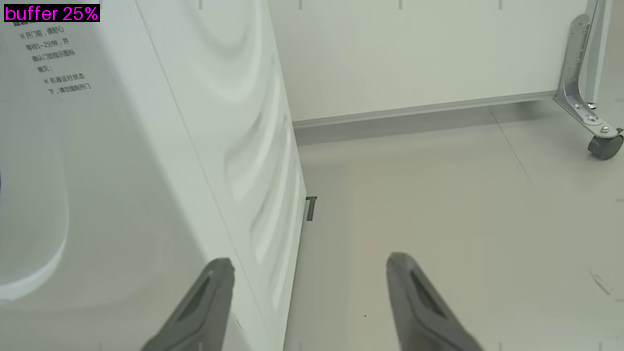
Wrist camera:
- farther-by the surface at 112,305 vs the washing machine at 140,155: 10.4 centimeters
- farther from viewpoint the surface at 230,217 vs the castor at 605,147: the castor at 605,147
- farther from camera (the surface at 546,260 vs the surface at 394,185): the surface at 394,185
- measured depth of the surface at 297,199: 69.5 centimeters
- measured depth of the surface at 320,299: 58.2 centimeters
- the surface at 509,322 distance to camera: 50.7 centimeters
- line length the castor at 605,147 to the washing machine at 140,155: 83.1 centimeters
